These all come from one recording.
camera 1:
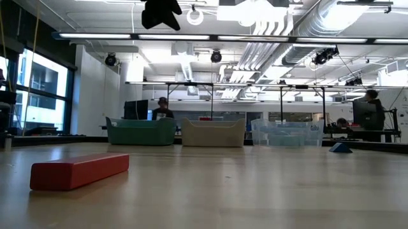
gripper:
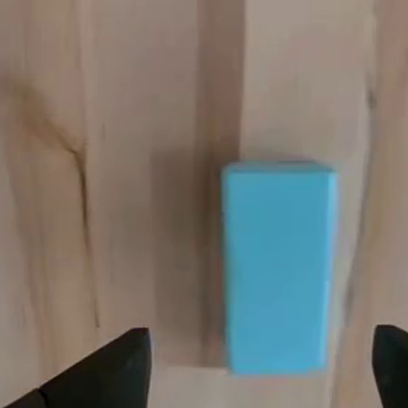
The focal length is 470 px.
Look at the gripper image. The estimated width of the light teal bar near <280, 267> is 31 mm.
